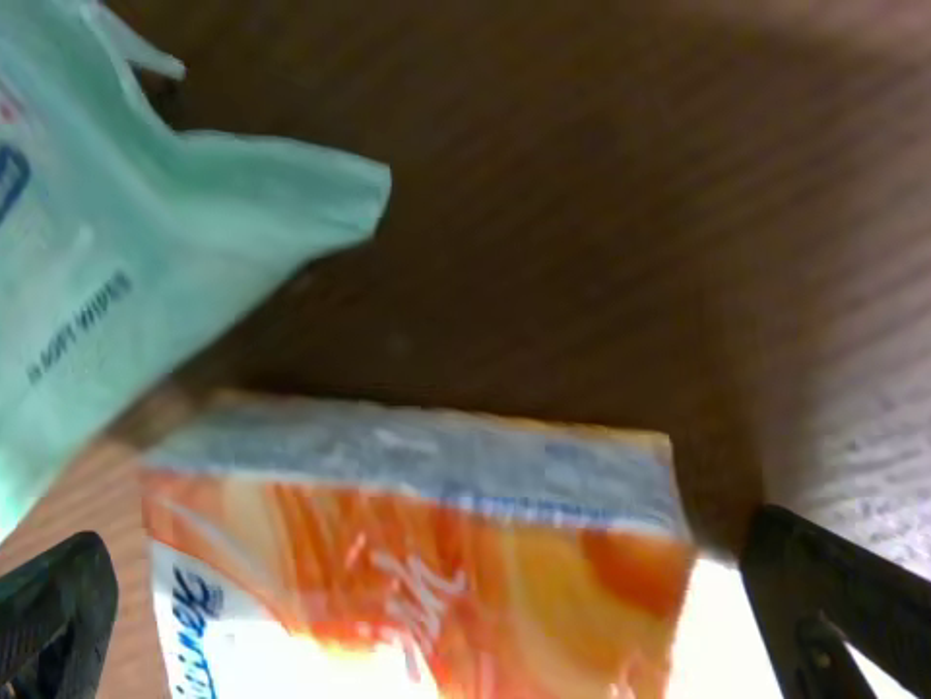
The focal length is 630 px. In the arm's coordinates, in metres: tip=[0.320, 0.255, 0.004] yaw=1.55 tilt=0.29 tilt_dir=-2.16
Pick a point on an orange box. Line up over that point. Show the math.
Orange box: at (383, 525)
Spot straight below the gripper: (413, 578)
Error right in the image ≈ 0.000 m
Error up in the image ≈ 0.017 m
Image right, in the arm's axes = (cos(yaw), sin(yaw)) = (cos(1.55), sin(1.55)) = (0.021, 1.000)
Image up, in the arm's axes = (-sin(yaw), cos(yaw)) = (-1.000, 0.021)
Move = error right × image right + error up × image up = 0.000 × (0.021, 1.000) + 0.017 × (-1.000, 0.021) = (-0.017, 0.000) m
Goal = tip + move = (0.320, 0.255) + (-0.017, 0.000) = (0.303, 0.255) m
Length of the move = √((-0.017)² + 0.000²) = 0.017 m
Already lined up (within 0.02 m)? 0.017 < 0.02, so yes
